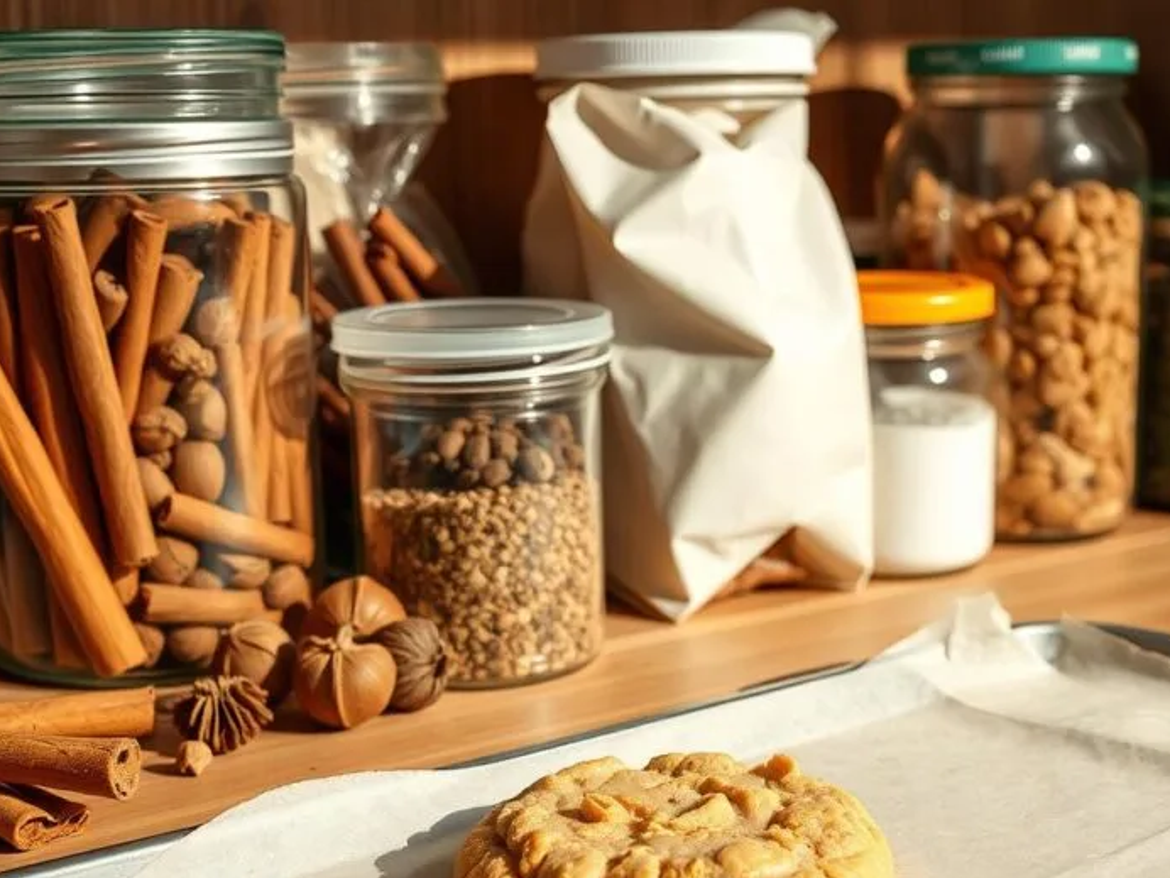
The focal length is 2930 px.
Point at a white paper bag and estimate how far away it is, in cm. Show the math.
Pixel: (712, 340)
Edge pixels: (650, 100), (810, 579)
Size in the image = √((810 - 650)² + (579 - 100)²) = 505 px
True size ≈ 14.7 cm
Depth = focal length · true size / size in the image = 2930 · 14.7 / 505 = 85.3 cm
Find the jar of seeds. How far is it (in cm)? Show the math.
Pixel: (484, 476)
Edge pixels: (450, 301), (519, 684)
Size in the image = √((519 - 450)² + (684 - 301)²) = 389 px
True size ≈ 10.4 cm
Depth = focal length · true size / size in the image = 2930 · 10.4 / 389 = 78.3 cm
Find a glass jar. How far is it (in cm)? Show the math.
Pixel: (142, 332)
Edge pixels: (115, 29), (168, 675)
Size in the image = √((168 - 115)² + (675 - 29)²) = 648 px
True size ≈ 16.9 cm
Depth = focal length · true size / size in the image = 2930 · 16.9 / 648 = 76.4 cm
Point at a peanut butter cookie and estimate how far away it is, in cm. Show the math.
Pixel: (675, 865)
Edge pixels: (453, 872), (890, 861)
Size in the image = √((890 - 453)² + (872 - 861)²) = 437 px
True size ≈ 9.4 cm
Depth = focal length · true size / size in the image = 2930 · 9.4 / 437 = 63.0 cm
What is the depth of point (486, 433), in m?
0.784
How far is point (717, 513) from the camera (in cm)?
85.4
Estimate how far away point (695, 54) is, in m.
0.858
